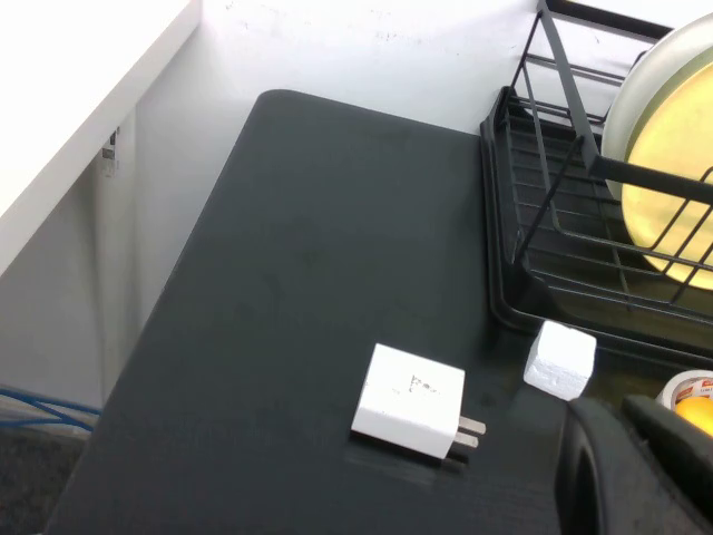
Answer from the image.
Which direction, right or left, gets the white charger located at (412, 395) over to the yellow plate located at (674, 142)?
right

left or right: which way does the rack located at (568, 264) go to reach the white charger?
left

Relative to the rack located at (568, 264), is the white charger closer to or farther from the camera?
closer

